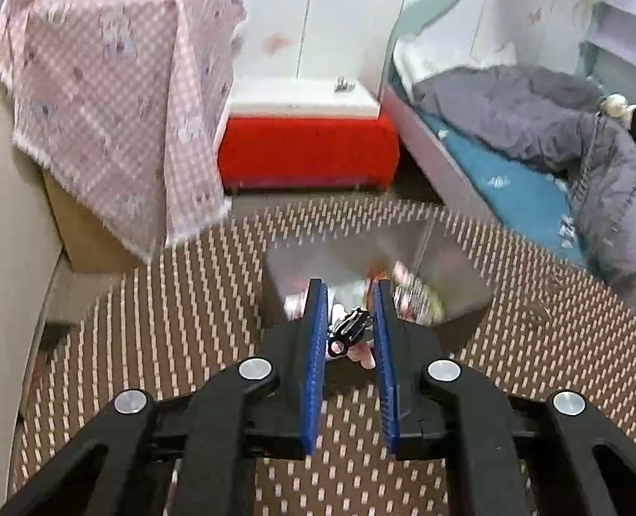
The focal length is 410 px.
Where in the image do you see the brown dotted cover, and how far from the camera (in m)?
(148, 311), 0.301 m

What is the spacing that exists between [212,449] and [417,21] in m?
1.76

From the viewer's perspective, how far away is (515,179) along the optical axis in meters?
1.06

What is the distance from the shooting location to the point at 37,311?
3.111ft

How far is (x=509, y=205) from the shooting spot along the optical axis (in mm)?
970

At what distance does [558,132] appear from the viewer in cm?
103.1

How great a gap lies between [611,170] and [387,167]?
0.89 meters

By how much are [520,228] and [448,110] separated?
0.57m

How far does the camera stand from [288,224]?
39.7 centimetres

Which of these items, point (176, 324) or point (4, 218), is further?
point (4, 218)

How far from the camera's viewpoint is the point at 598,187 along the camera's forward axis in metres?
0.85

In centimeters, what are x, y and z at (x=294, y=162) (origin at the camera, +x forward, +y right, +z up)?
(146.1, -8.6, 34.6)

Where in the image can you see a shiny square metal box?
(452, 285)

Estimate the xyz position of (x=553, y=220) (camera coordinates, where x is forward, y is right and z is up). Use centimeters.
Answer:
(94.6, 61.6, 8.0)

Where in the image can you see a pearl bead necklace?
[616,107]

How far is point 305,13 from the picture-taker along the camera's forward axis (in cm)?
138.6

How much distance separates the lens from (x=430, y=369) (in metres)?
0.08

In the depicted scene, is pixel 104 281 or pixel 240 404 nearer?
pixel 240 404

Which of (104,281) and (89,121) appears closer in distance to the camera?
(89,121)

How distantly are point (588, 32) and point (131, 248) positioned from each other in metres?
2.30
